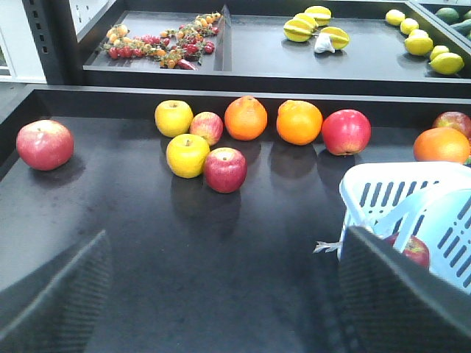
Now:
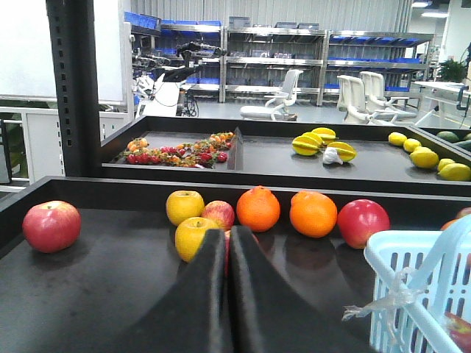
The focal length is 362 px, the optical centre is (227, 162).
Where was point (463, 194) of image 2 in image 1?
[447, 95]
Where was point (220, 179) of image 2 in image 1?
[207, 83]
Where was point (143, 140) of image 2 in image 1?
[122, 27]
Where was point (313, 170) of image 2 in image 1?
[304, 62]
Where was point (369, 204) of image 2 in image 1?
[353, 114]
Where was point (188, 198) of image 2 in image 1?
[176, 110]
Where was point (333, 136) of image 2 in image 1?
[328, 16]
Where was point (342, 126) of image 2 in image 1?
[338, 2]
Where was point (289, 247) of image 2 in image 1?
[274, 155]
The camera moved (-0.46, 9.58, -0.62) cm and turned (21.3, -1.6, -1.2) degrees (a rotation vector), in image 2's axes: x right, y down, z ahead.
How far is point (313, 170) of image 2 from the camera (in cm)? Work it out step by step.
Same point in image 1: (304, 62)
Lens distortion: small
Corrected for the turn = (304, 62) rotated by (-21.3, 1.6, 1.2) degrees = (313, 201)
Disparity in y = 201 - 170 = 31 px
Pixels from centre = 201 - 162 = 39 px
Depth = (focal length * move down - pixels from centre * move ahead) / disparity = (362 * 9.58 - 39 * (-0.62)) / 31 = (3467.96 - (-24.18)) / 31 = 3492.14 / 31 = 112.6 cm
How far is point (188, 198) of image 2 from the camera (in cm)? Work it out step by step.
Same point in image 1: (176, 110)
Lens distortion: small
Corrected for the turn = (176, 110) rotated by (-21.3, 1.6, 1.2) degrees = (185, 245)
Disparity in y = 245 - 198 = 47 px
Pixels from centre = 245 - 162 = 83 px
Depth = (focal length * move down - pixels from centre * move ahead) / disparity = (362 * 9.58 - 83 * (-0.62)) / 47 = (3467.96 - (-51.46)) / 47 = 3519.42 / 47 = 74.9 cm
